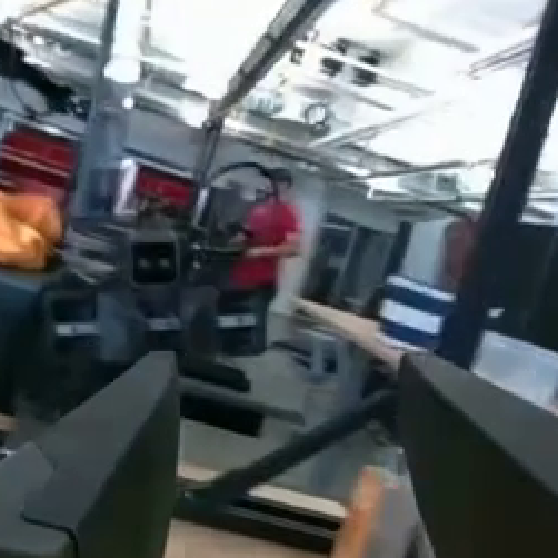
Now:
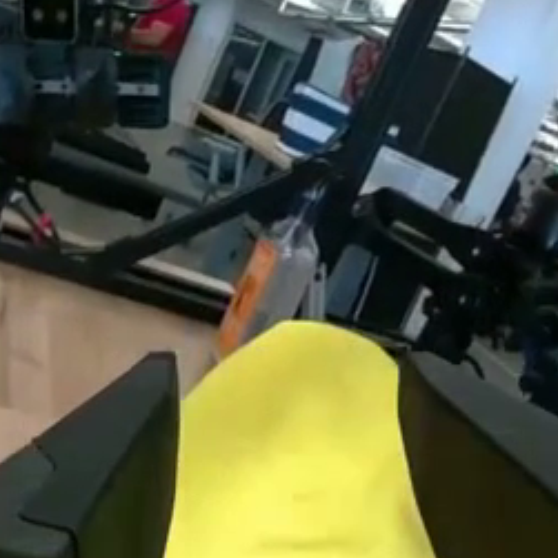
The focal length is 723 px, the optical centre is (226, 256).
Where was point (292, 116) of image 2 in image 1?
[389, 307]
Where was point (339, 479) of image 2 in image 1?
out of view
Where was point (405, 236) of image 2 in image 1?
hidden
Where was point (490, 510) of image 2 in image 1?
on the gripper
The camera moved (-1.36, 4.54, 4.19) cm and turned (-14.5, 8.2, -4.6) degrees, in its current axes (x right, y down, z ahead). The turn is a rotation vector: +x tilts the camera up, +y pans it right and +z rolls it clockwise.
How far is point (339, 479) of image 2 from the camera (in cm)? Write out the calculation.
In image 1: out of view, so can't triangulate
Depth ≈ 35.0 cm
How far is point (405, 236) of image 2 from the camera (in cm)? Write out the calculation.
In image 1: hidden, so can't triangulate
Depth ≈ 96.8 cm
